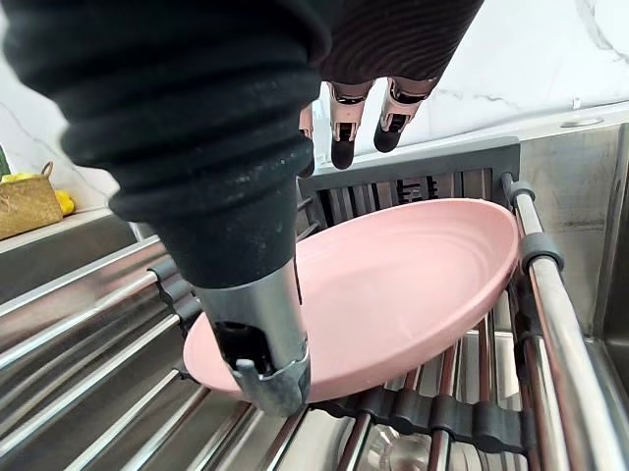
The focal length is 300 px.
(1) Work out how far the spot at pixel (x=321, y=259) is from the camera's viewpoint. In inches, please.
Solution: ~10.8 in
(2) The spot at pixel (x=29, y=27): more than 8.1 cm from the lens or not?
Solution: No
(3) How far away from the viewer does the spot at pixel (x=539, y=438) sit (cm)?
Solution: ~7.8 cm
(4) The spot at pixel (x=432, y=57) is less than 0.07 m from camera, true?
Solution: No
